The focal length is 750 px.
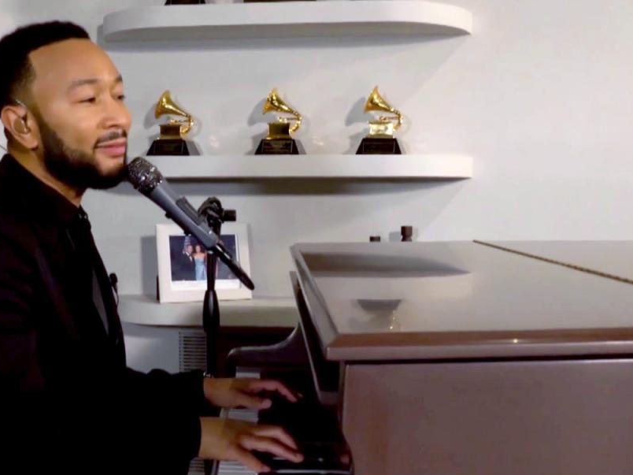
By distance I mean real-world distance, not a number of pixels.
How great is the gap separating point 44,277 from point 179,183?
1468mm

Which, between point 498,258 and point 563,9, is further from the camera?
point 563,9

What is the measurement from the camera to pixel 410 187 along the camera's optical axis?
8.72 ft

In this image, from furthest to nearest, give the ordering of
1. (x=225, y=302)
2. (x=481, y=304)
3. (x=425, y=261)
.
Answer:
(x=225, y=302) → (x=425, y=261) → (x=481, y=304)

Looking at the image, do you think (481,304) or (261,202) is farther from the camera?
(261,202)

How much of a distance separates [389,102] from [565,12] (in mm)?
676

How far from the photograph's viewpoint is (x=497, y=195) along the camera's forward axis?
8.63 feet

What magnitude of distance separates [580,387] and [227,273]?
1.89 metres

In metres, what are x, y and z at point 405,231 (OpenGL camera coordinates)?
(0.30, 0.02, -2.51)

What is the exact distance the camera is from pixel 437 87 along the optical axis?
8.55 feet

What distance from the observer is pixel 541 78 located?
8.50ft

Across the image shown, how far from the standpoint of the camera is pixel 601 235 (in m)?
2.64

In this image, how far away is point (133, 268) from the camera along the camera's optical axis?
2732 millimetres

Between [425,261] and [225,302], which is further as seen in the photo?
[225,302]

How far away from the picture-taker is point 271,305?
2475mm

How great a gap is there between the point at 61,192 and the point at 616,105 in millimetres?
1927

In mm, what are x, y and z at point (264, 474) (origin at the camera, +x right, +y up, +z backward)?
(-69, -320, -1021)

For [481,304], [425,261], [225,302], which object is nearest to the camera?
[481,304]

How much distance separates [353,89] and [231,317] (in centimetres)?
89

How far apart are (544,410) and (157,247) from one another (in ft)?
6.41

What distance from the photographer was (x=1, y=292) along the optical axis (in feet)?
3.82

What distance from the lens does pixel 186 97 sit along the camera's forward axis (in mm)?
2658

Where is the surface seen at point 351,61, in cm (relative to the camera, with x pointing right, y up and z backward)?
(12, 61, -262)
